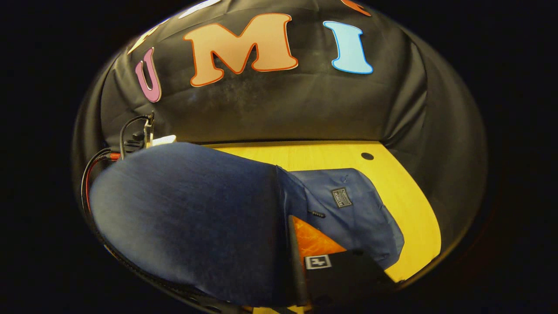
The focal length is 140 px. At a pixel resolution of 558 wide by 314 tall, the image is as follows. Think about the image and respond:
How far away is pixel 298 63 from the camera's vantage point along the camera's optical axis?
34.6cm

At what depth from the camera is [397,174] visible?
1.205 ft

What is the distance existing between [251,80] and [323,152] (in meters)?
0.384

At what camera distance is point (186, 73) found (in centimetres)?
30.7

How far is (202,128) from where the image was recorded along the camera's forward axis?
48.8 cm

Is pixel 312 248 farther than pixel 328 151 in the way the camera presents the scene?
No

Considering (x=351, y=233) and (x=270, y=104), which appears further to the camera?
(x=270, y=104)

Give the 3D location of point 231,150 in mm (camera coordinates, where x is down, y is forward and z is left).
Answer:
(-47, 537, 191)

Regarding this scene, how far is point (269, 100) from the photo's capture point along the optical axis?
1.417 feet

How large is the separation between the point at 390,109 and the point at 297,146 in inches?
18.78

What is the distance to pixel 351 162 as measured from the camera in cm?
44.5

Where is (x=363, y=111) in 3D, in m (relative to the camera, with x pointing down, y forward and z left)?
(-0.226, 0.459, -0.339)

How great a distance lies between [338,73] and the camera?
36.8cm

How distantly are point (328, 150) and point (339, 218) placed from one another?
344mm

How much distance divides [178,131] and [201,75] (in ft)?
0.987

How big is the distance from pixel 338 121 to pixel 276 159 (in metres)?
0.293

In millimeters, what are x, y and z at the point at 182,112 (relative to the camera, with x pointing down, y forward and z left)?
(-218, 424, 384)

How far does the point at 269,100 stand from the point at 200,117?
270 mm

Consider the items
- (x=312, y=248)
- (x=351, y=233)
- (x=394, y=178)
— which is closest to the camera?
(x=312, y=248)

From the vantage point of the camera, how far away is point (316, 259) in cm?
6.4

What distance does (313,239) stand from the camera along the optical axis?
0.311ft

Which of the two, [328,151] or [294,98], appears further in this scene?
[328,151]

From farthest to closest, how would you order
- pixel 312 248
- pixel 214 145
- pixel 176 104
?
pixel 214 145 → pixel 176 104 → pixel 312 248
